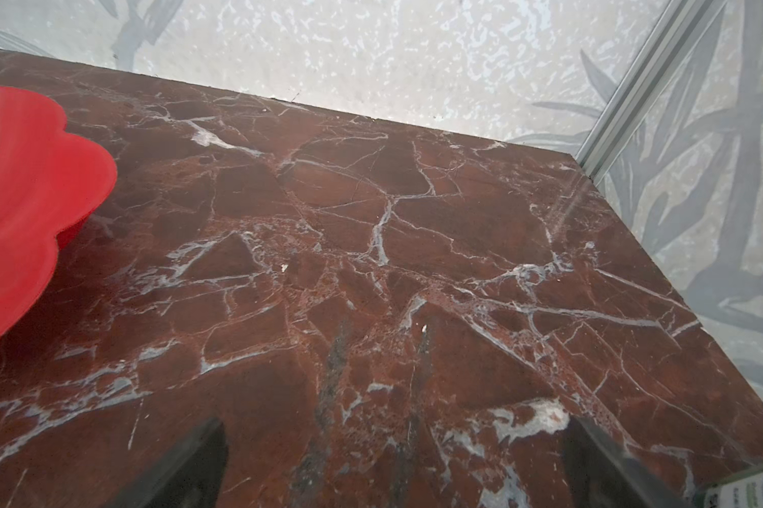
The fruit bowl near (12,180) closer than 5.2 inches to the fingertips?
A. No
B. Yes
A.
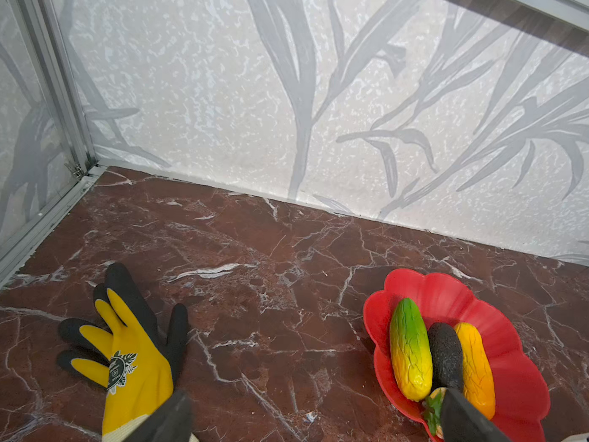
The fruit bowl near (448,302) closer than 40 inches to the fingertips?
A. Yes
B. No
A.
